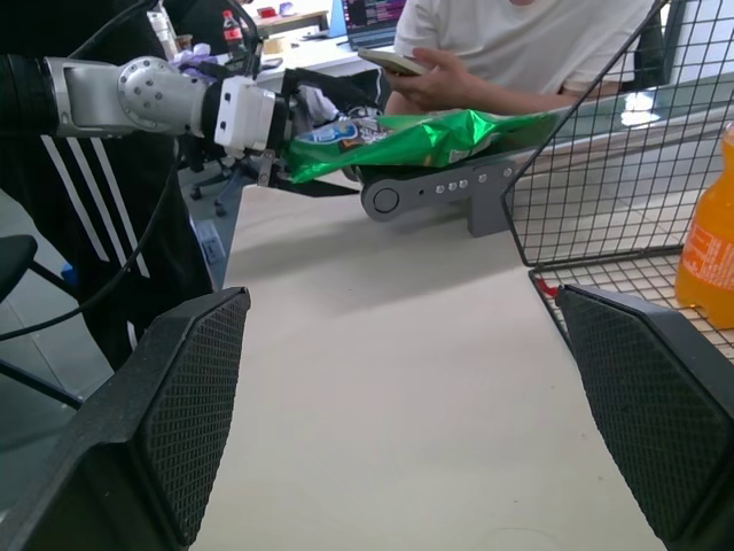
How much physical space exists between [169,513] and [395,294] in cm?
30.8

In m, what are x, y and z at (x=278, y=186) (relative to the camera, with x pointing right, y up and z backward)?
(-0.073, 0.076, -0.392)

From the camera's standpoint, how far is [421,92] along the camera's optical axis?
772mm

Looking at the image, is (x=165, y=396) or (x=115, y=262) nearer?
(x=165, y=396)

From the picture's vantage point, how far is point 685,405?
6.3 cm

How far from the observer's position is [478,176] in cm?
39.1

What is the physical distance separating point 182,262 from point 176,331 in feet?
2.528

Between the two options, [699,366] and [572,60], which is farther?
[572,60]

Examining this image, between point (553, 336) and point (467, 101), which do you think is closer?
point (553, 336)

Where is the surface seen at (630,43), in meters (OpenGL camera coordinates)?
(0.169, 0.146, -0.284)

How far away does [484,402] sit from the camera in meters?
0.265

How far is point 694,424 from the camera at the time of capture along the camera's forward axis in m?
0.062

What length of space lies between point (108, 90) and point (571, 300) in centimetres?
40.8

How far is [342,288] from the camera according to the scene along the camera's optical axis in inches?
15.04

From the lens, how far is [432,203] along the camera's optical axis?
15.45 inches

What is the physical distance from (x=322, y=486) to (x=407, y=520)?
1.88 inches

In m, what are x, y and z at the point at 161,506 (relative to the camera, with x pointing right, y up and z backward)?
(-0.027, -0.031, -0.061)

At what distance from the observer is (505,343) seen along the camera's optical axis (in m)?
0.302

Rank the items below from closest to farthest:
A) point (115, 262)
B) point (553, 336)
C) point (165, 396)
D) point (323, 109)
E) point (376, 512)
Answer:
point (165, 396) < point (376, 512) < point (553, 336) < point (323, 109) < point (115, 262)

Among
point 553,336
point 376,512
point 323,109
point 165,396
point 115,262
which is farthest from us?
point 115,262

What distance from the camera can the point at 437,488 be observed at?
0.741 feet

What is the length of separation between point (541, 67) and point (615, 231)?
1.843 feet

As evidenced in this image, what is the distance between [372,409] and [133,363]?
8.72 inches
